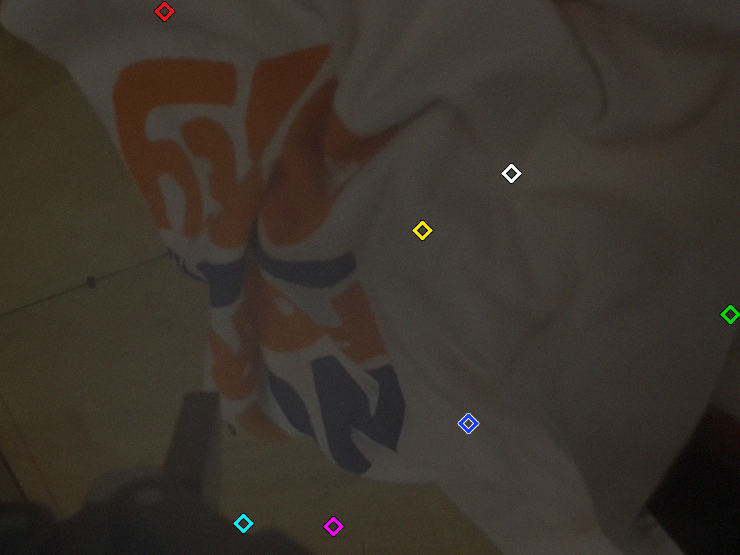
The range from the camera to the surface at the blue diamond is 18.2 centimetres.
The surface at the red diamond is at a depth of 18.9 centimetres.
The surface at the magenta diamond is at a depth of 30.6 centimetres.
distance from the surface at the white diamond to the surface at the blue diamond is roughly 5.8 centimetres
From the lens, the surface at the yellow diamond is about 15.7 centimetres away.
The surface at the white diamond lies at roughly 16.4 centimetres from the camera.
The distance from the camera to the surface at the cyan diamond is 33.1 centimetres.
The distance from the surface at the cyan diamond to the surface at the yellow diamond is 22.0 centimetres.
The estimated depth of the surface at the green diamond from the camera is 14.6 centimetres.
